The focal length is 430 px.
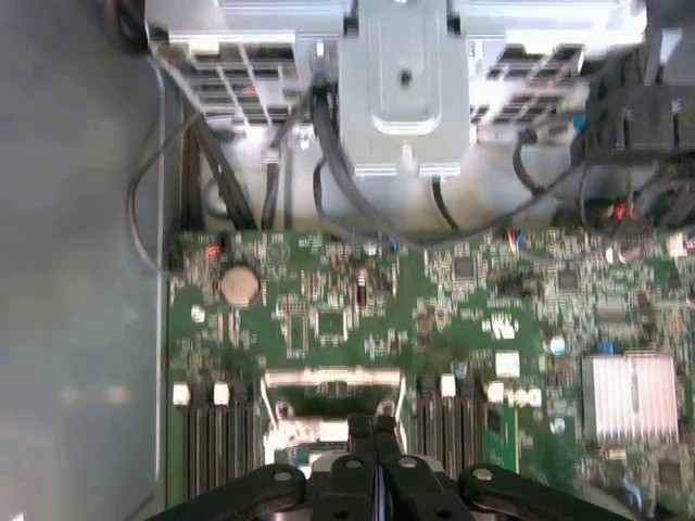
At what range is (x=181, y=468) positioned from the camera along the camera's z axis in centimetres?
22.6

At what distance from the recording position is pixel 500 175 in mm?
256

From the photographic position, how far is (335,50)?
0.17 metres

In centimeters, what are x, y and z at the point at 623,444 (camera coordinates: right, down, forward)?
(15.2, 9.8, 23.2)

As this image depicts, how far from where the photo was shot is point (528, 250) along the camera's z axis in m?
0.24

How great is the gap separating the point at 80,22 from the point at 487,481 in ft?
0.67

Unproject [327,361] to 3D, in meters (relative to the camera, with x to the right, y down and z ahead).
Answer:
(-0.009, 0.052, 0.233)

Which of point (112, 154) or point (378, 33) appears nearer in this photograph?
point (378, 33)

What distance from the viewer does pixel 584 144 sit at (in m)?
0.19

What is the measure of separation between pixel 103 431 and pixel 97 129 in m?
0.12

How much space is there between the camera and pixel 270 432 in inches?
8.92

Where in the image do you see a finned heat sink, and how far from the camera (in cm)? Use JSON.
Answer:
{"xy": [635, 396], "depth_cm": 22.5}

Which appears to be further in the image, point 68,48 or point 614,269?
point 614,269

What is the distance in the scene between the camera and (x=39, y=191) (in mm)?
137

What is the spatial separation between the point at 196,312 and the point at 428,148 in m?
0.15

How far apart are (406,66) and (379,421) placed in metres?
0.13

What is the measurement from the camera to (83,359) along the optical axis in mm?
160

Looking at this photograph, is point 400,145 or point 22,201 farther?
point 400,145
